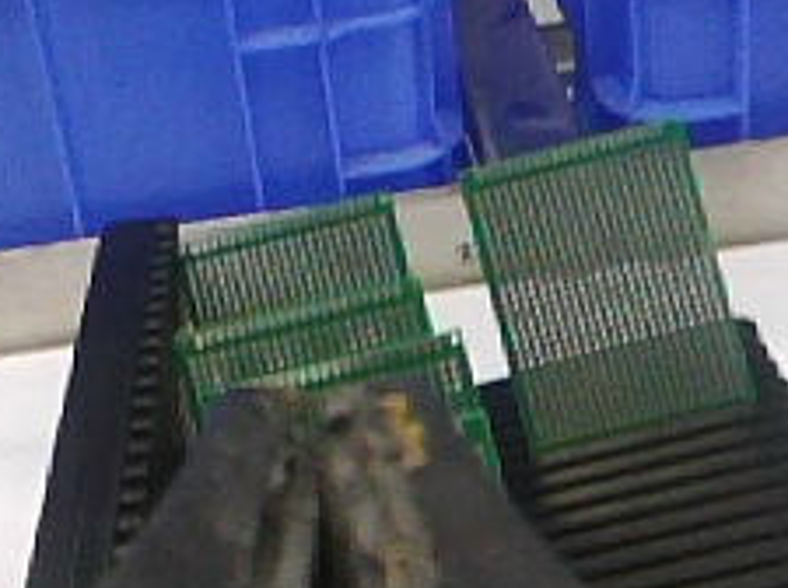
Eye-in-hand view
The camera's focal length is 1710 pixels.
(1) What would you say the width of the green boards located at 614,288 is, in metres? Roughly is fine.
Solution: Approx. 0.06 m
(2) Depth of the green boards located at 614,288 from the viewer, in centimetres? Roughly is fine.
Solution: Approx. 45 cm
